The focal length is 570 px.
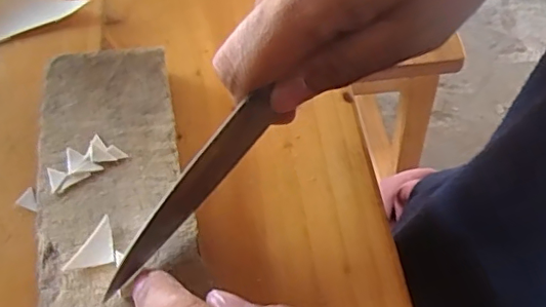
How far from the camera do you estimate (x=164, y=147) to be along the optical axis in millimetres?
217

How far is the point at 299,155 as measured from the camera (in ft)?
0.77

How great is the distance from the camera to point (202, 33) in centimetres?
27.6

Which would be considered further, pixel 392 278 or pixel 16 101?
pixel 16 101

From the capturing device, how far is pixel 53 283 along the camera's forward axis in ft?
0.60

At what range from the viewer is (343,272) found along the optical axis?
0.20m

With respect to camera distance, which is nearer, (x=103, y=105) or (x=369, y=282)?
(x=369, y=282)

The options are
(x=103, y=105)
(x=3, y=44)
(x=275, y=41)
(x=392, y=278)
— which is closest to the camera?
(x=275, y=41)

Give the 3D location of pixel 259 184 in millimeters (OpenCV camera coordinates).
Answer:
(-5, 12, 224)

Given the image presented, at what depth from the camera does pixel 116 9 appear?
0.928 feet

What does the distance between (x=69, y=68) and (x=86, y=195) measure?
6.4 centimetres

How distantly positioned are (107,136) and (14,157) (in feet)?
0.14

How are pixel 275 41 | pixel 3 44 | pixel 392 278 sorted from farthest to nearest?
pixel 3 44, pixel 392 278, pixel 275 41

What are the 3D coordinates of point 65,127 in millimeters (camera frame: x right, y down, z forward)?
(-80, -10, 219)

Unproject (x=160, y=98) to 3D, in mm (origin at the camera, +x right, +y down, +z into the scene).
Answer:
(-46, -22, 231)

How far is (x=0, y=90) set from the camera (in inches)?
9.82

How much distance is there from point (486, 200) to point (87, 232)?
14.3cm

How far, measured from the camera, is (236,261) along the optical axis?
200mm

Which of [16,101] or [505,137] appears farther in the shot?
[16,101]

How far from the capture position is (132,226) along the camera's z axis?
0.20 meters

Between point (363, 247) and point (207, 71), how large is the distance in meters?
0.11

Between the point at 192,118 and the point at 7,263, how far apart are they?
0.303 ft
